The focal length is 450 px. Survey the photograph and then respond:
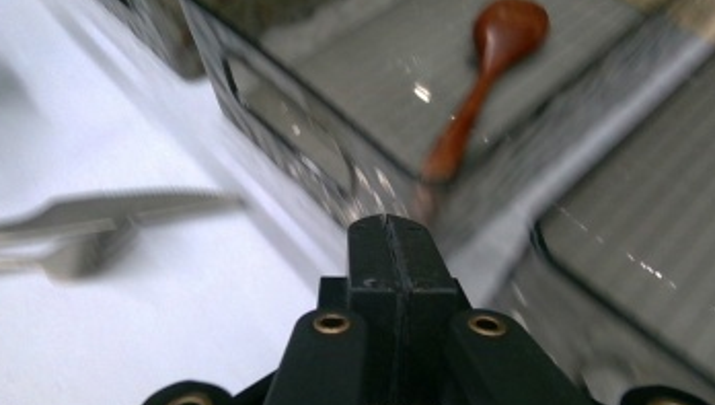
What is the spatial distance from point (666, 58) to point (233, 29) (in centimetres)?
23.7

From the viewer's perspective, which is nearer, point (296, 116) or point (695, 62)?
point (296, 116)

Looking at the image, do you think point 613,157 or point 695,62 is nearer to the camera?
point 613,157

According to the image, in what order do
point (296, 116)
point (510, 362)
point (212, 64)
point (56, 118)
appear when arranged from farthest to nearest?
1. point (56, 118)
2. point (212, 64)
3. point (296, 116)
4. point (510, 362)

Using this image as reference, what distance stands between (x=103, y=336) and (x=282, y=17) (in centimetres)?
19.3

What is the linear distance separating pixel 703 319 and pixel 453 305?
0.161m

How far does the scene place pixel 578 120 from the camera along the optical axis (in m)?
0.193

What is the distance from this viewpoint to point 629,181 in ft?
0.705

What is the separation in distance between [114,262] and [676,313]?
0.786 feet

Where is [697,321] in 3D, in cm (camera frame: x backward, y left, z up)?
(-17.8, -13.3, -4.7)

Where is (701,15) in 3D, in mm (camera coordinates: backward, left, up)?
(-273, -201, 109)

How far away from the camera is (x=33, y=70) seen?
0.905 ft

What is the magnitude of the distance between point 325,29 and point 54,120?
6.60 inches

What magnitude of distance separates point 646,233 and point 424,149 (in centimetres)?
10.5

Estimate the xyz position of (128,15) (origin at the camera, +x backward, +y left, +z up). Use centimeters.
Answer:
(-26.7, 13.9, 11.3)

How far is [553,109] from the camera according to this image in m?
0.151

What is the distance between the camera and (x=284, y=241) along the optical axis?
7.95 inches

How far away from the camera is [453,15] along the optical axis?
0.943 feet

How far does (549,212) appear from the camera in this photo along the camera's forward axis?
20.7 centimetres

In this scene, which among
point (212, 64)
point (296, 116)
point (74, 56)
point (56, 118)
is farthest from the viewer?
point (74, 56)

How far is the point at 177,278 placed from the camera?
19.4 centimetres

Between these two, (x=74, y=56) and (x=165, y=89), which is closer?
(x=165, y=89)

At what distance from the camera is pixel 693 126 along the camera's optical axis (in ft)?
0.763
